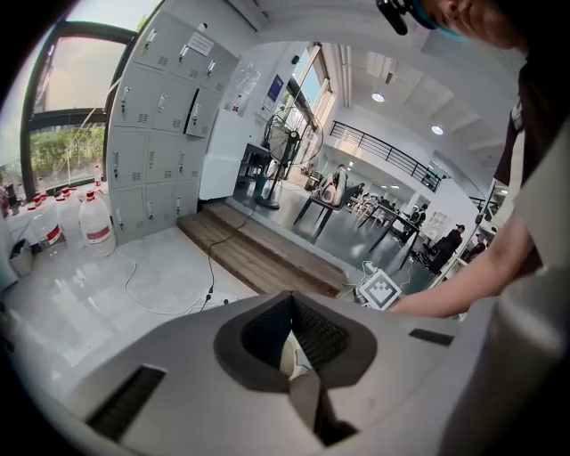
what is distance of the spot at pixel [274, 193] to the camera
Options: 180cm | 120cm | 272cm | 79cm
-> 272cm
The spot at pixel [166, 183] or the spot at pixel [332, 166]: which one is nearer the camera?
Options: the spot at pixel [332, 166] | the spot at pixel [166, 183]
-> the spot at pixel [166, 183]
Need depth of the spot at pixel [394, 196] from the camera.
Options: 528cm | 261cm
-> 528cm
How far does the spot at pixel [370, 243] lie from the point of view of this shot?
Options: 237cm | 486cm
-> 237cm
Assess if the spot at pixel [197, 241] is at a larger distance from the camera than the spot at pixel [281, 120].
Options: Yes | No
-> No
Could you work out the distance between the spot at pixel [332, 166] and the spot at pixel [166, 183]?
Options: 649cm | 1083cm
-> 649cm
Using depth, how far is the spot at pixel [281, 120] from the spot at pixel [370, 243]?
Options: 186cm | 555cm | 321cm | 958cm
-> 321cm
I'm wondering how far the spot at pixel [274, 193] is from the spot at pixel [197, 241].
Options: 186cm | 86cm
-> 186cm
